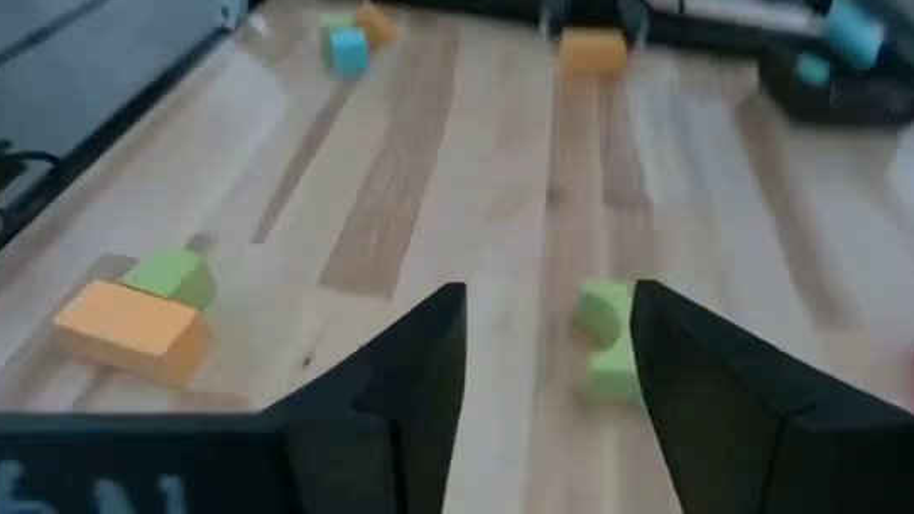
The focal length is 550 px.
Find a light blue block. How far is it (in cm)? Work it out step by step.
Pixel: (350, 56)
Edge pixels: (348, 29), (352, 74)
Span in the image = √((352 - 348)² + (74 - 29)²) = 45 px
True span ≈ 4.0 cm
Depth = focal length × true span / span in the image = 550 × 4.0 / 45 = 48.9 cm
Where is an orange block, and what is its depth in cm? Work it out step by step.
Pixel: (132, 330)
Edge pixels: (119, 369), (145, 292)
Span in the image = √((145 - 119)² + (369 - 292)²) = 81 px
True span ≈ 3.8 cm
Depth = focal length × true span / span in the image = 550 × 3.8 / 81 = 25.8 cm
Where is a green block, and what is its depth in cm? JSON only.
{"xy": [171, 274], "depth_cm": 28.8}
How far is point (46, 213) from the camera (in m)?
0.346
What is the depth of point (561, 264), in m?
0.363
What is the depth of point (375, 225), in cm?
37.0
